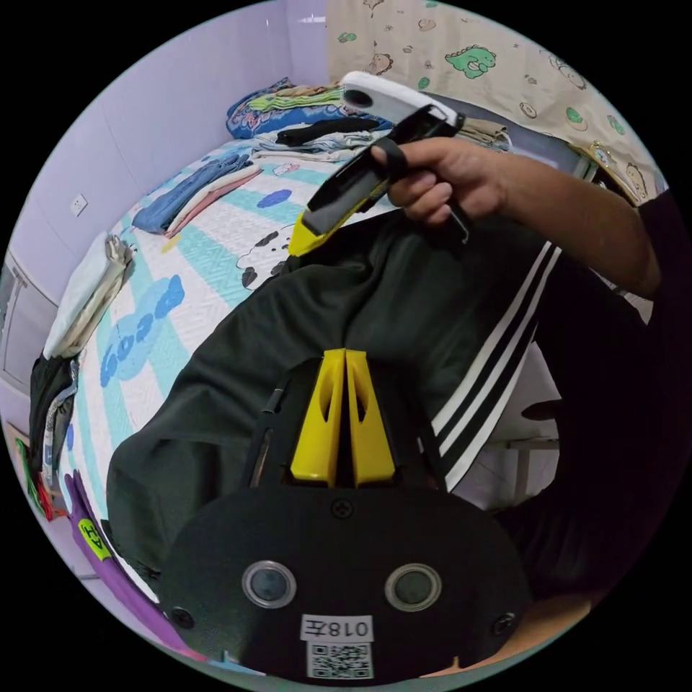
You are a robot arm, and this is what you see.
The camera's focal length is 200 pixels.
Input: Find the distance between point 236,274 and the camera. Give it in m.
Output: 0.273 m
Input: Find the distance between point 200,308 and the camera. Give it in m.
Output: 0.252 m
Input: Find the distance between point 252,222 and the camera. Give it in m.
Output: 0.331 m
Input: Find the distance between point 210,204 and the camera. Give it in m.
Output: 0.390 m
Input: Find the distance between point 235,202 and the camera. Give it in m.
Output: 0.378 m
